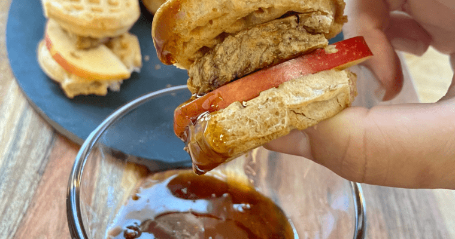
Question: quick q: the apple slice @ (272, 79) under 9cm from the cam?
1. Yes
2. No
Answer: 2. No

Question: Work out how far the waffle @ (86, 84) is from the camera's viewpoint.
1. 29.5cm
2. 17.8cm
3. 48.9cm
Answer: 1. 29.5cm

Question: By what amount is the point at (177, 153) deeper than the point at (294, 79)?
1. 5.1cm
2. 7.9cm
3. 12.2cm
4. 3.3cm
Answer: 2. 7.9cm

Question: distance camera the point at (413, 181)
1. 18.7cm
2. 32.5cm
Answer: 1. 18.7cm

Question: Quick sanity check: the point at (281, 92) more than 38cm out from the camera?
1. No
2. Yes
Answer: 1. No

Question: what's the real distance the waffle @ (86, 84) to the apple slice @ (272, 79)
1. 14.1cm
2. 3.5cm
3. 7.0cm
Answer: 1. 14.1cm

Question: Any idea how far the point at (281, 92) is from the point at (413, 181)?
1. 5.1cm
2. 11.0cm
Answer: 1. 5.1cm

